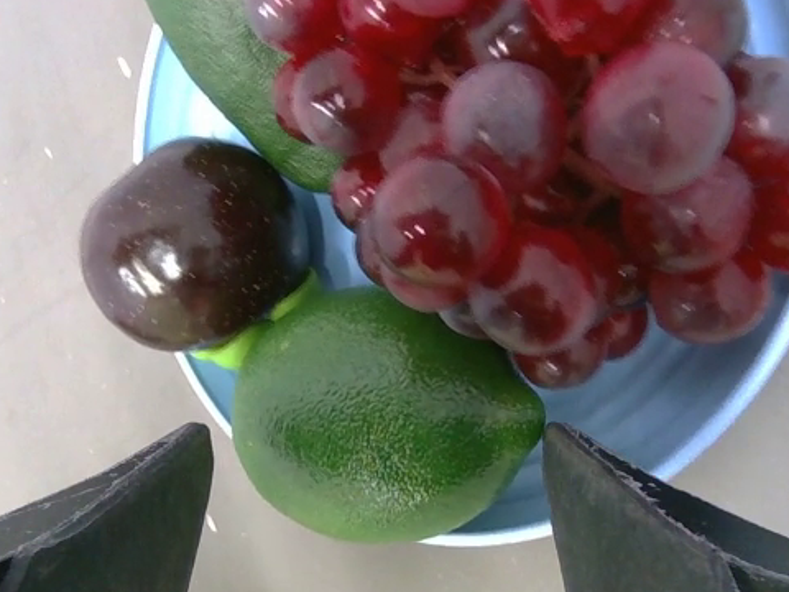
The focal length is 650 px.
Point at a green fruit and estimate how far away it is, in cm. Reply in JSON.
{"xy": [383, 425], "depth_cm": 14.0}
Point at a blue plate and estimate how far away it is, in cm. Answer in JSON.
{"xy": [658, 405], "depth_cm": 15.6}
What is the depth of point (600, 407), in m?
0.169
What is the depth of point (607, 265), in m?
0.117
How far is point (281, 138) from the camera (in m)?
0.166
